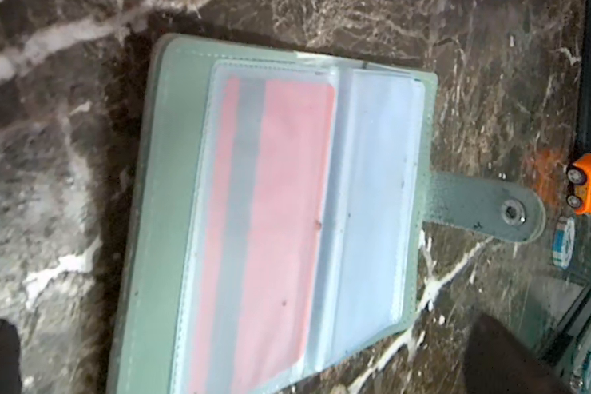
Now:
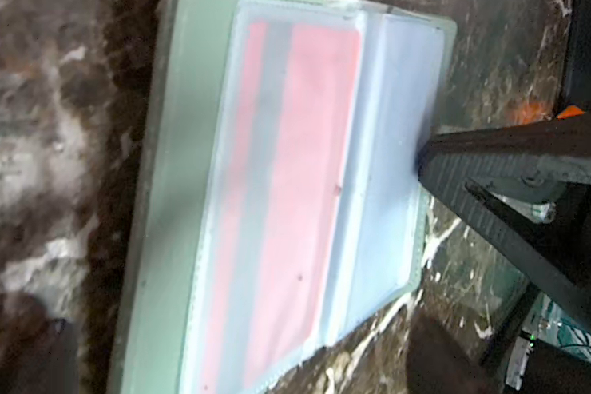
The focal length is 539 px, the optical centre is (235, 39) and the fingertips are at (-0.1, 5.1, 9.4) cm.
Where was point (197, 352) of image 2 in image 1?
[185, 361]
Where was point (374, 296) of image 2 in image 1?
[363, 329]
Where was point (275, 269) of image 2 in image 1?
[259, 294]
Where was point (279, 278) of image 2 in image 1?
[263, 302]
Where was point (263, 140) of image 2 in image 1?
[242, 178]
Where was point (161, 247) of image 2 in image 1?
[150, 266]
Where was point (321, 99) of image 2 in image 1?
[297, 143]
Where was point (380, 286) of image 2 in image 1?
[370, 320]
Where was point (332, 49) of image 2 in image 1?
[305, 100]
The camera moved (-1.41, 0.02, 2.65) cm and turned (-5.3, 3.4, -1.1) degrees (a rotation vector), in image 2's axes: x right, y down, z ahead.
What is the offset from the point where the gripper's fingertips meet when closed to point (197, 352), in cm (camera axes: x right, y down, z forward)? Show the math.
Same point in image 1: (185, 361)
Lens distortion: small
Without the rotation = (185, 361) rotated by (5.3, -3.4, 1.1) degrees = (150, 298)
Shift in y = 298 − 352 = -54 px
Pixels from centre = 298 − 39 = 259 px
Depth = (focal length × move down − pixels from centre × move ahead) ÷ shift = (539 × 0.02 − 259 × 2.65) ÷ (-54) = (10.78 − 686.35) ÷ (-54) = -675.57 ÷ (-54) = 12.5 cm
Right of the camera ≈ -0.9 cm
Down from the camera ≈ 6.8 cm
Offset = (right, down, depth) − fingertips = (-0.9, 6.8, 12.5) − (-0.1, 5.1, 9.4) = (-0.8, 1.7, 3.1) cm
Between the fingers? no
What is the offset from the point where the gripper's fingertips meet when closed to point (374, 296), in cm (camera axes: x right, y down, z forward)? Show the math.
Same point in image 1: (363, 329)
Lens distortion: small
Without the rotation = (363, 329) rotated by (5.3, -3.4, 1.1) degrees = (320, 267)
Shift in x = 320 − 374 = -54 px
Pixels from centre = 320 − 235 = 85 px
Depth = (focal length × move right − pixels from centre × move ahead) ÷ shift = (539 × (-1.41) − 85 × 2.65) ÷ (-54) = (-759.99 − 225.25) ÷ (-54) = -985.24 ÷ (-54) = 18.2 cm
Right of the camera ≈ 4.7 cm
Down from the camera ≈ 8.1 cm
Offset = (right, down, depth) − fingertips = (4.7, 8.1, 18.2) − (-0.1, 5.1, 9.4) = (4.8, 3.0, 8.8) cm
Between the fingers? no
